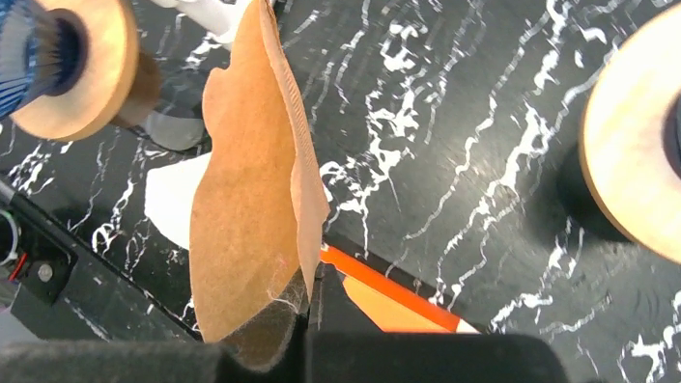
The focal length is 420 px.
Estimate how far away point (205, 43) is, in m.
0.42
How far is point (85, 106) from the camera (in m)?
0.28
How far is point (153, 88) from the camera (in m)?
0.34
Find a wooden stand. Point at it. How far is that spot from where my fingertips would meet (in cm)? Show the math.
Where the fingertips would meet: pixel (314, 273), depth ≈ 14.9 cm
Wooden stand: pixel (644, 195), depth ≈ 18.0 cm
Forward = object depth - fingertip depth = 18.0 - 14.9 = 3.1 cm
Right of the fingertips ≈ 14.2 cm
Down from the fingertips ≈ -3.0 cm
Straight-line distance = √(forward² + right² + down²) = √(3.1² + 14.2² + (-3.0)²) = 14.8 cm
